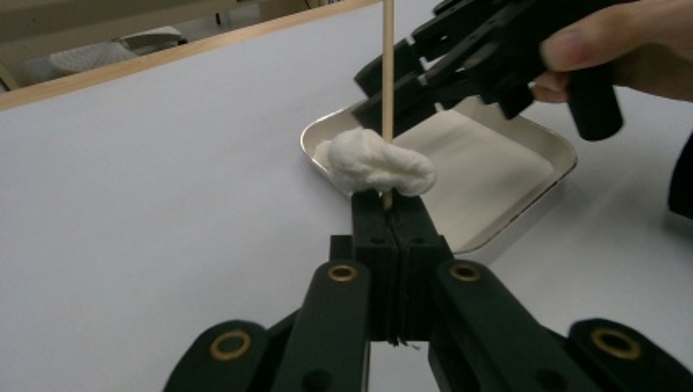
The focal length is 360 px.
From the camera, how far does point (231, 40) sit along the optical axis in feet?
1.486

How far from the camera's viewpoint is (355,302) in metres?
0.064

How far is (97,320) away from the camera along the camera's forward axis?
178mm

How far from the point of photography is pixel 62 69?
1.375 metres

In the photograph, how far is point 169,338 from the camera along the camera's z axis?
0.171 m

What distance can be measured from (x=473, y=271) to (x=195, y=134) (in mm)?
273

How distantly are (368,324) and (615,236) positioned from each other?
0.215 meters

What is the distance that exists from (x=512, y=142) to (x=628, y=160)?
3.20 inches

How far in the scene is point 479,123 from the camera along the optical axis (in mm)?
290

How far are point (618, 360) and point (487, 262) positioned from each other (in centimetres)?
15.1

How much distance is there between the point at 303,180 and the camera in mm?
249

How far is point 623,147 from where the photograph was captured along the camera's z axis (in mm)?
269

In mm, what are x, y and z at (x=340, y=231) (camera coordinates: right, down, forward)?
(-4, 21, 217)

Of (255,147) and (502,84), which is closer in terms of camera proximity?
(502,84)

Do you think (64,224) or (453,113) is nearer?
(64,224)

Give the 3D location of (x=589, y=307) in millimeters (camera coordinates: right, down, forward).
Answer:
(123, 57, 178)

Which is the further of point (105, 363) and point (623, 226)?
point (623, 226)
